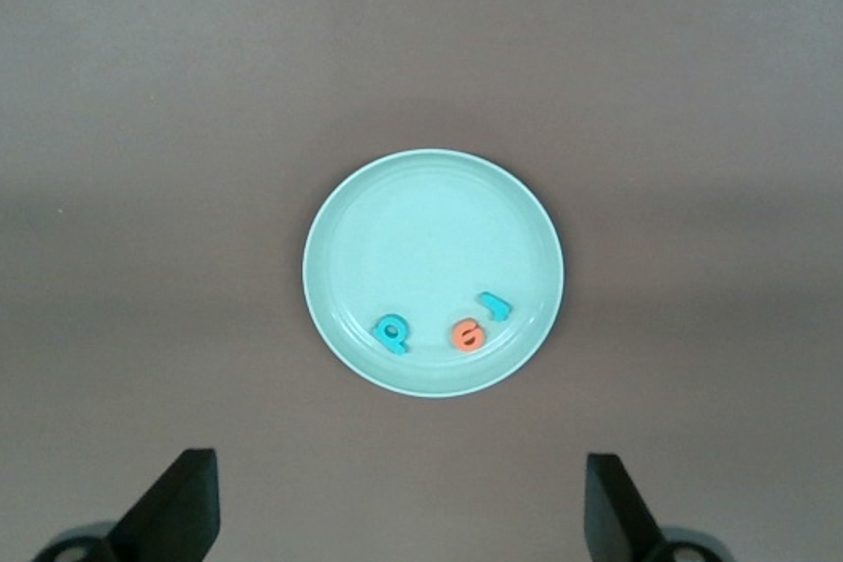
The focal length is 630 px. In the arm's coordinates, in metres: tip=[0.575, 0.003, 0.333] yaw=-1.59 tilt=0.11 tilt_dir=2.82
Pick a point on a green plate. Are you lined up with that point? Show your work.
Green plate: at (413, 227)
Going straight down, the gripper lands at: (444, 221)
Gap right in the image ≈ -0.025 m
Gap up in the image ≈ -0.005 m
Image right, in the arm's axes = (cos(yaw), sin(yaw)) = (cos(-1.59), sin(-1.59)) = (-0.019, -1.000)
Image up, in the arm's axes = (-sin(yaw), cos(yaw)) = (1.000, -0.019)
Move = gap right · image right + gap up · image up = -0.025 · (-0.019, -1.000) + (-0.005) · (1.000, -0.019) = (-0.005, 0.025) m
New position = tip + move = (0.575, 0.003) + (-0.005, 0.025) = (0.570, 0.028) m
Length of the move = √((-0.005)² + 0.025²) = 0.025 m
Lined up (within 0.02 m)? 0.025 ≥ 0.02, so no
